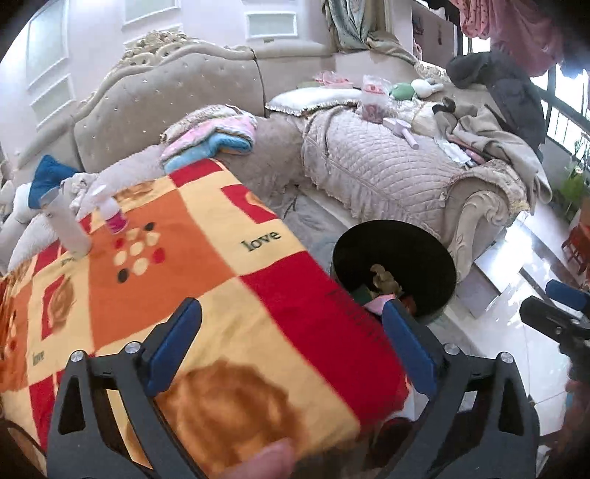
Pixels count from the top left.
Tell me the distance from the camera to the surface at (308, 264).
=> Looks like 12.1 inches.
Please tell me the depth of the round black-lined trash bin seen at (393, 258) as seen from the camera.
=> I'd say 16.8 inches.
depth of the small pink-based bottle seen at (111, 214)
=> 14.4 inches from the camera.
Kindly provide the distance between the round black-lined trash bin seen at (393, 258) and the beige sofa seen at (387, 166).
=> Estimated: 19.7 inches.
